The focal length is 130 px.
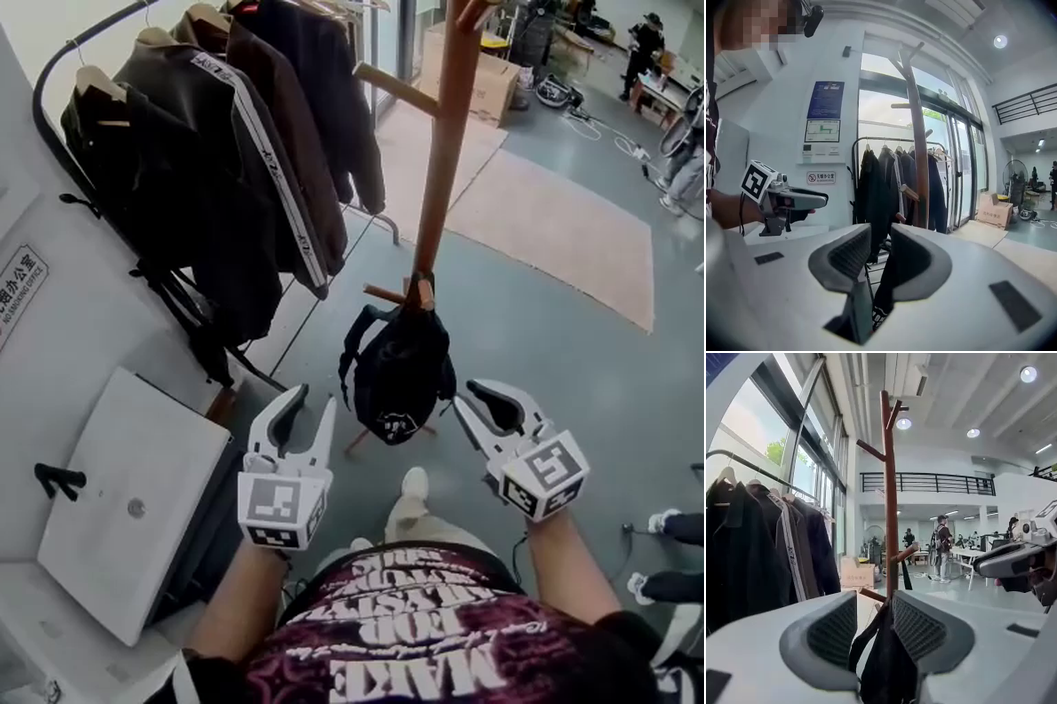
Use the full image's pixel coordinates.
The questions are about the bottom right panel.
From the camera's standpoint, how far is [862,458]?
476.1cm

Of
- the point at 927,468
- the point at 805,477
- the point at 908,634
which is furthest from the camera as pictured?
the point at 927,468

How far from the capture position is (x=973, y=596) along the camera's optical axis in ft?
6.704

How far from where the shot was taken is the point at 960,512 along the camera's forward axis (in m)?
5.486

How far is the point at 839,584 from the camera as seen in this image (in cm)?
79.8

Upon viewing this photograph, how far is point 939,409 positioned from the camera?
3669 mm

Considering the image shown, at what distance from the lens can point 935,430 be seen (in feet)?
15.700

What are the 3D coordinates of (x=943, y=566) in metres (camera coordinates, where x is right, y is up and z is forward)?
(1.545, -0.921, 3.127)

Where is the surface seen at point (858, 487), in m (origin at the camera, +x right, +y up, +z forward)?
(-0.762, 1.371, 4.313)

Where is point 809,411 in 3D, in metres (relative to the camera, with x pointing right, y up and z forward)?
(-1.050, 1.762, 1.461)

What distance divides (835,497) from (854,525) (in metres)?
1.138

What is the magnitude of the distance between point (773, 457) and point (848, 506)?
2.793m

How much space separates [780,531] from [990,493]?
23.818 feet

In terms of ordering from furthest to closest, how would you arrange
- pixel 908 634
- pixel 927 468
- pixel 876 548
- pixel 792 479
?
pixel 927 468 → pixel 876 548 → pixel 792 479 → pixel 908 634

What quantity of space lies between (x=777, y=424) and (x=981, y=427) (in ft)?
23.360

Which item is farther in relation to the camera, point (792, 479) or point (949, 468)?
point (949, 468)

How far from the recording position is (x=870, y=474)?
477.4cm

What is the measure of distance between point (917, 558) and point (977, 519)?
3.412 m

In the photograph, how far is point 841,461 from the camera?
3648 millimetres

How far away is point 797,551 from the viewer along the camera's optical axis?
1.607 feet

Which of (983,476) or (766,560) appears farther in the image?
(983,476)

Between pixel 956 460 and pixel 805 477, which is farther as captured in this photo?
pixel 956 460

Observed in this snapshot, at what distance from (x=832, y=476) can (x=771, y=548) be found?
8.662 ft
